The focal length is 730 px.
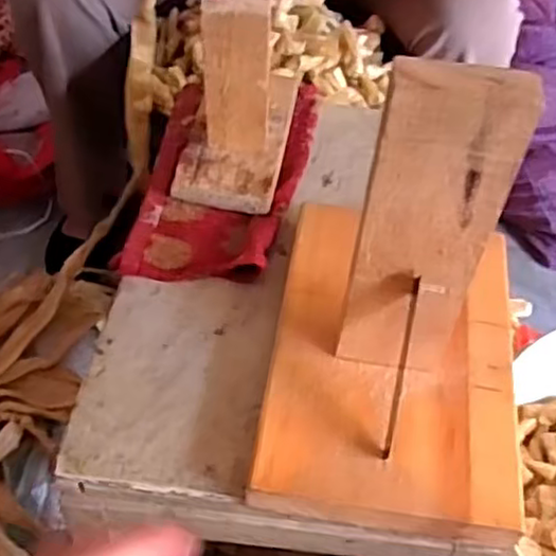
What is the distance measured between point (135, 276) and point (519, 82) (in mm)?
286

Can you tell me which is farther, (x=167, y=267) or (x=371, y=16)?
(x=371, y=16)

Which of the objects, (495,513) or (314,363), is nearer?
(495,513)

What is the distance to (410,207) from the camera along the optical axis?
1.064ft

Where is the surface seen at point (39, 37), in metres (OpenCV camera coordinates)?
(-0.256, -0.258, 0.777)

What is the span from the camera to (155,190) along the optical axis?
21.07 inches

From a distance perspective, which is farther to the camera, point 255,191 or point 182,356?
point 255,191

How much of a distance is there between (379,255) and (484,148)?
7.9cm

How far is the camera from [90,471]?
40.0 cm

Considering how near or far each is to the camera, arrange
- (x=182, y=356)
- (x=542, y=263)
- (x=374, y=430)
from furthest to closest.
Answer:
(x=542, y=263), (x=182, y=356), (x=374, y=430)

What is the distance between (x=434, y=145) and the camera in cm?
29.6

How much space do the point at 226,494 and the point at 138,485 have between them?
0.048 metres

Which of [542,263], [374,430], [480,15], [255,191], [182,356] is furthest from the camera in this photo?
[542,263]

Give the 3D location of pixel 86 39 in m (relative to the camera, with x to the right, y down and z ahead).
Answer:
(-0.208, -0.258, 0.786)

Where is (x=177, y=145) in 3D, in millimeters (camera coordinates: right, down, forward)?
(-77, -101, 558)

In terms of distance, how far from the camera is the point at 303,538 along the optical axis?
0.431 meters

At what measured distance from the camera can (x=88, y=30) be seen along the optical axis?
2.546 ft

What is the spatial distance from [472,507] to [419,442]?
4.2 centimetres

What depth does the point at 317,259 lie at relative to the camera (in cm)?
47.9

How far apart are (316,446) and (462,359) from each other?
0.344ft

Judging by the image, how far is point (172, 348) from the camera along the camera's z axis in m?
0.451

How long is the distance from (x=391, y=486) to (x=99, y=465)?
158 mm

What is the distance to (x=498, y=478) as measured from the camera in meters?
0.387
